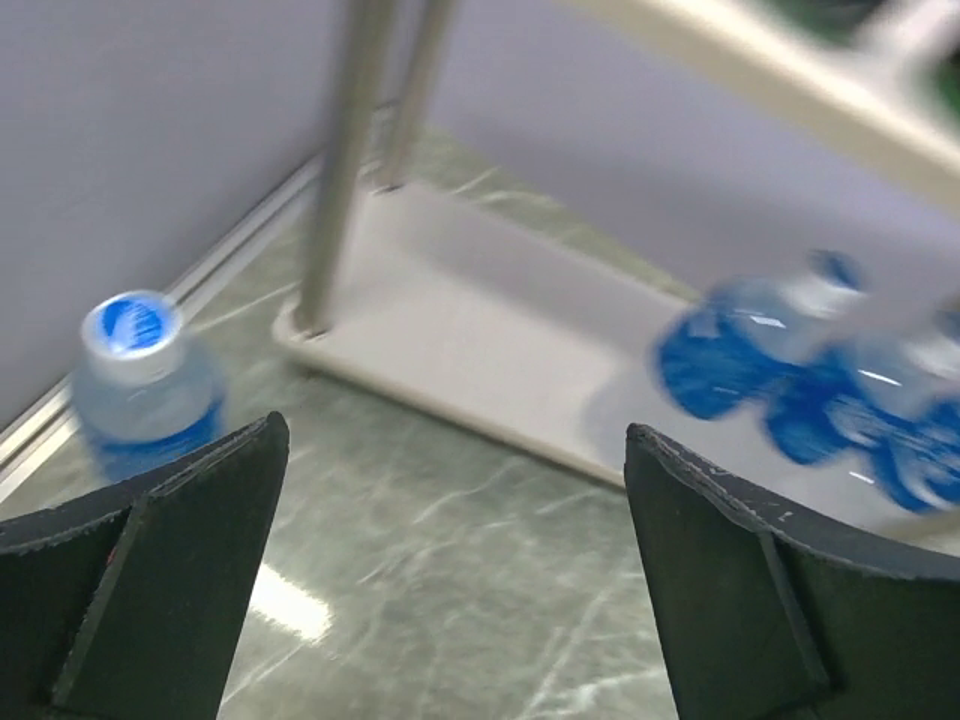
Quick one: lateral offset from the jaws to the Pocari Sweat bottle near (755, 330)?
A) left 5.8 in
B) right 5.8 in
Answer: B)
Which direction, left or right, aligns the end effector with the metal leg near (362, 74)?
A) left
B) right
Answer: A)
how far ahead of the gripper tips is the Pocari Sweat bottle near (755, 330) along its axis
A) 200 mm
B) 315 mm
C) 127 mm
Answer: C)
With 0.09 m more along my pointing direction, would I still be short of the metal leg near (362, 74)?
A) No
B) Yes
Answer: B)
